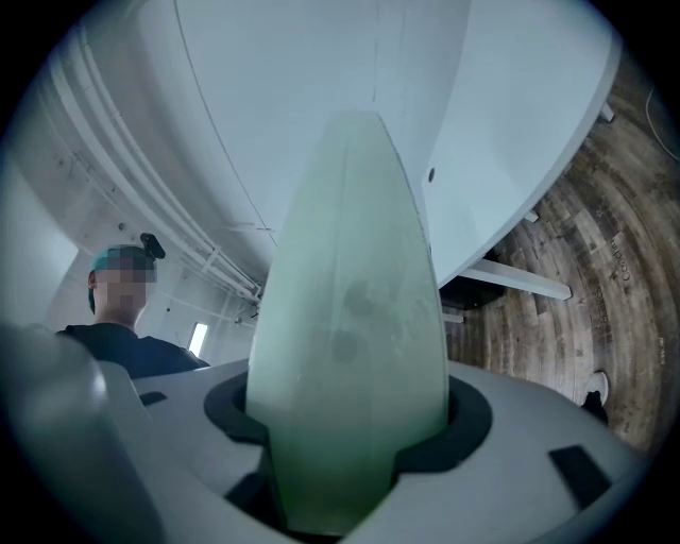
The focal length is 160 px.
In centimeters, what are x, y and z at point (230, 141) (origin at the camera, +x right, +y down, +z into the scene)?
(-77.0, -89.2, 79.5)

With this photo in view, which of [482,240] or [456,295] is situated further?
[456,295]

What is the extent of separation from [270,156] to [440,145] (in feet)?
3.361

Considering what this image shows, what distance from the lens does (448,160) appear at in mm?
483

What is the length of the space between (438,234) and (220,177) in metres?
1.653

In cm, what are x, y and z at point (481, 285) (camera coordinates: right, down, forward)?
(86.5, 9.0, 80.4)

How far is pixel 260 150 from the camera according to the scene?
86.4 centimetres

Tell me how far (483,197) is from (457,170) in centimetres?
22.1

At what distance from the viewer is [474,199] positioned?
323mm

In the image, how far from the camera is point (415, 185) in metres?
0.933

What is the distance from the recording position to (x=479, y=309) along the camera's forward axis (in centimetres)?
102.0

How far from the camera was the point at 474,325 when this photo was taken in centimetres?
103.6

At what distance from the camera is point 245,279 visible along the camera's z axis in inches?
86.42

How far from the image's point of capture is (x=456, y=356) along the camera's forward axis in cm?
113.8

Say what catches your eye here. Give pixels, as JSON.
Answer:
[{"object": "table", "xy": [511, 139]}, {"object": "panel", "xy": [352, 319]}]

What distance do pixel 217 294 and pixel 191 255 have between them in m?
1.408

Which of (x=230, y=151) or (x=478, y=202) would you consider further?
(x=230, y=151)

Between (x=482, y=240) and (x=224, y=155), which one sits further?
(x=224, y=155)
